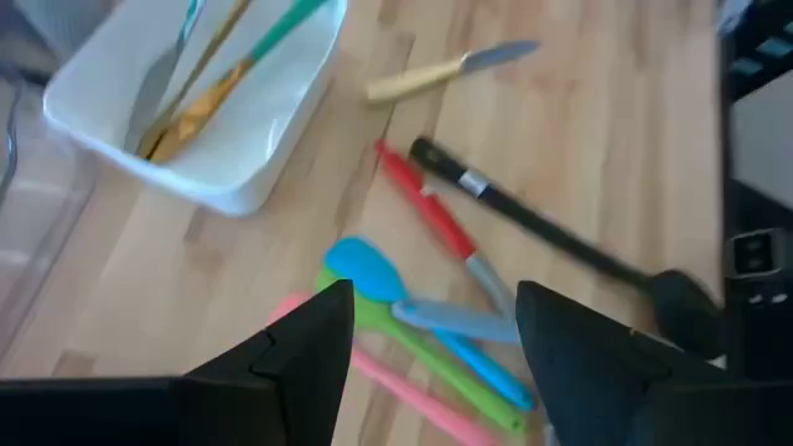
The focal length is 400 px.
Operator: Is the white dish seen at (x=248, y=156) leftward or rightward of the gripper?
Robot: left
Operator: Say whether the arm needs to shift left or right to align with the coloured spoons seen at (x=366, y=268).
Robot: left
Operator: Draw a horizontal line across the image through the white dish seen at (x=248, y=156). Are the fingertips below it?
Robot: yes
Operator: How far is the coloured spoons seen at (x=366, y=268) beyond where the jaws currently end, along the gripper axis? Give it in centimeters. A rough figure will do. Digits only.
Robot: 20
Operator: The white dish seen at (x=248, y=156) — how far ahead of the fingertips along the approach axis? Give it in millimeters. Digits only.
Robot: 241
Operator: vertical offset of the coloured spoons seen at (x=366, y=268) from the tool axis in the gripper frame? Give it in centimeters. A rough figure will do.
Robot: 9 down
